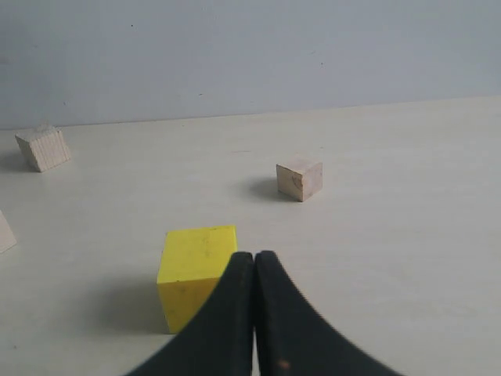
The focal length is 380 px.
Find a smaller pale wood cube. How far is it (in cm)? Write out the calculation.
Location: (300, 175)
Edge pixels: (277, 180), (322, 180)
Size in the image = 322 - 277 = 45 px
Real size: about 5.4 cm
Distance from the camera = focal length * real size / size in the image = 380 * 5.4 / 45 = 45.6 cm
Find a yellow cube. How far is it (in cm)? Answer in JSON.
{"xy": [197, 254], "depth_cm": 31.0}
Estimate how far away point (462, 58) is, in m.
0.626
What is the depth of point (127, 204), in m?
0.486
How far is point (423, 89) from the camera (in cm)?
65.6
